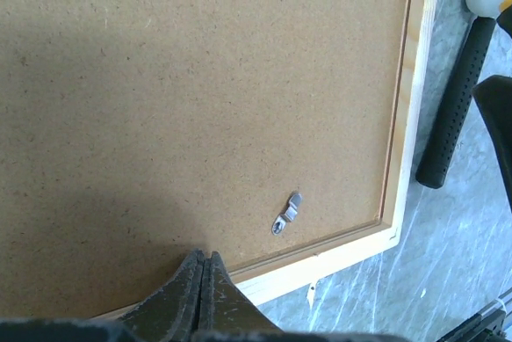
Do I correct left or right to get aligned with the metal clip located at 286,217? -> The metal clip located at 286,217? right.
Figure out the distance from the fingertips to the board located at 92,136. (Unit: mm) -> 62 mm away.
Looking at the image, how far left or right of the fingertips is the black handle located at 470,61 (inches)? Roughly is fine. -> Estimate: 7 in to the right.
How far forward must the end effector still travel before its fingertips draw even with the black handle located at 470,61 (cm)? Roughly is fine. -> Roughly 18 cm.
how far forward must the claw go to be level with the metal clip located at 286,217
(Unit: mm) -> Roughly 33 mm ahead of the tips.
